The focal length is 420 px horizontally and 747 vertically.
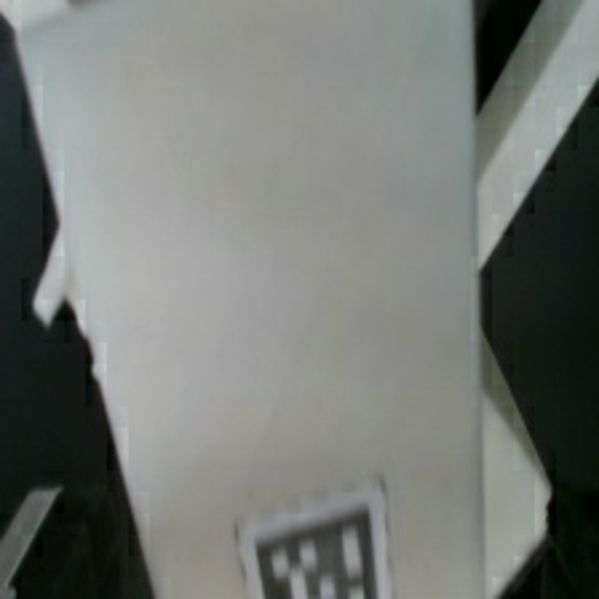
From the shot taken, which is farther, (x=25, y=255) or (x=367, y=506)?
(x=25, y=255)

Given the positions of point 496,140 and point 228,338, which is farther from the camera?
point 496,140

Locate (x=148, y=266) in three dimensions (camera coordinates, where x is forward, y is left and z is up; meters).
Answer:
(0.062, 0.023, 0.002)

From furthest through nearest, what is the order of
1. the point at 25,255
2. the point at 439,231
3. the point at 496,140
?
the point at 25,255 → the point at 496,140 → the point at 439,231

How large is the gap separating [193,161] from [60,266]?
51 millimetres

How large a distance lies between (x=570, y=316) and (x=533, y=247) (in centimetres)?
3.8

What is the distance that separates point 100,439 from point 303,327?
245 millimetres

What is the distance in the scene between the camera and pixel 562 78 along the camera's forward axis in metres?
0.189

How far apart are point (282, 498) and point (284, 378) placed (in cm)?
1.3

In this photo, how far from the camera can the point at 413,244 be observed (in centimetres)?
6.2

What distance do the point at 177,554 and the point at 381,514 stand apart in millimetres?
35

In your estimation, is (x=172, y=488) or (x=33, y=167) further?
(x=33, y=167)

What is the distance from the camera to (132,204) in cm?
6.0

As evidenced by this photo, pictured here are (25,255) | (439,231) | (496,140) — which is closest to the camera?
(439,231)

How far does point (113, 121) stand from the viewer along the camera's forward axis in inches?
2.25

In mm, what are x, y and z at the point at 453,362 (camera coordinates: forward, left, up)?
(66, -23, -6)

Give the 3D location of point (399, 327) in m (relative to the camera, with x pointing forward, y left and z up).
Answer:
(0.064, -0.015, -0.003)

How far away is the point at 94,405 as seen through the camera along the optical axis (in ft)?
0.855

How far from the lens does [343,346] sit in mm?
65

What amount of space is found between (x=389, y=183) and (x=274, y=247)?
0.056ft

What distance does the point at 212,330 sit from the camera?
0.210ft

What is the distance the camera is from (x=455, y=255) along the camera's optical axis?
6.2cm

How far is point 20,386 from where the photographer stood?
0.255 m
